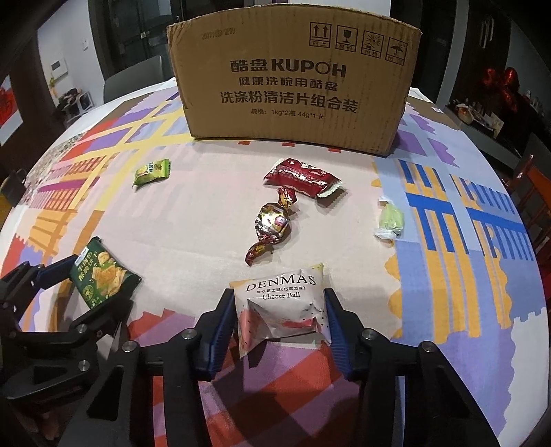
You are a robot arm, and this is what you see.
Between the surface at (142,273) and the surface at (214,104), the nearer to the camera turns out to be the surface at (142,273).
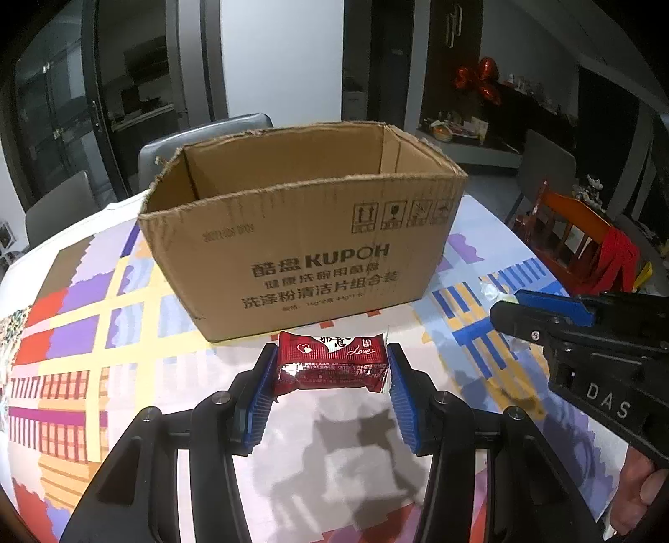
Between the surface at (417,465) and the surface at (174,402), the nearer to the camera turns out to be the surface at (417,465).
